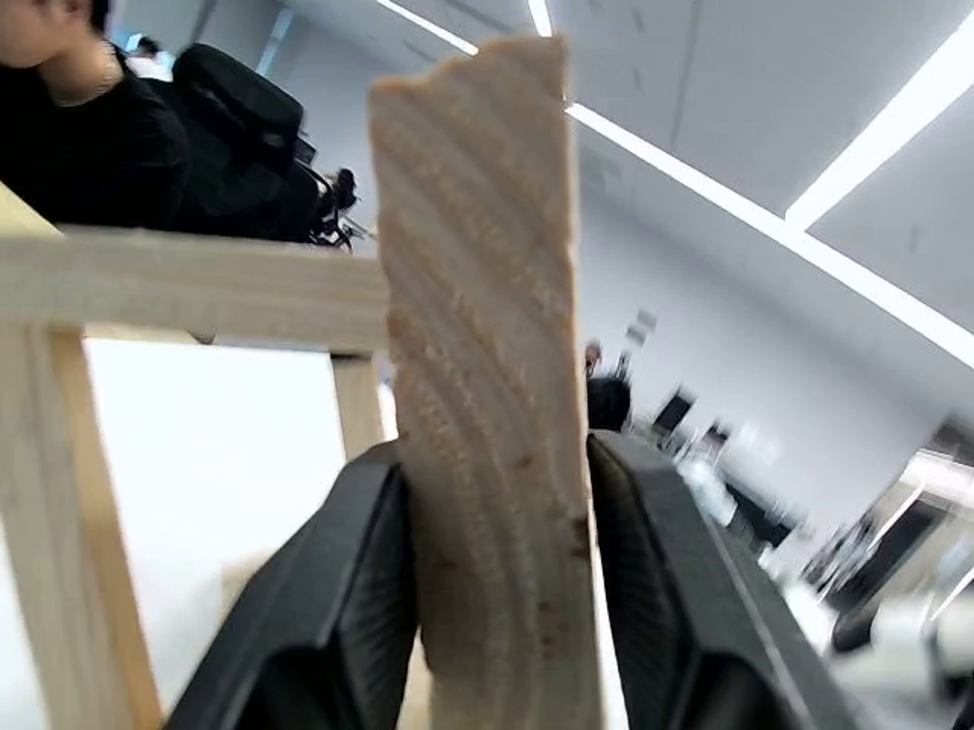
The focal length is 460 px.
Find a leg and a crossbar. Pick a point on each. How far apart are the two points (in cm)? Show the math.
Leg: pixel (85, 504), depth ~ 11.8 cm
Crossbar: pixel (183, 285), depth ~ 10.5 cm
Difference across the image ~ 6.3 cm
Depth difference = 11.8 - 10.5 = 1.3 cm
Distance = sqrt(difference across the image**2 + depth difference**2) = sqrt(6.3**2 + 1.3**2) = 6.4 cm
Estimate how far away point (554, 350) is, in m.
0.07
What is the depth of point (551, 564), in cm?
7.4
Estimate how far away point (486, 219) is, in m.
0.08
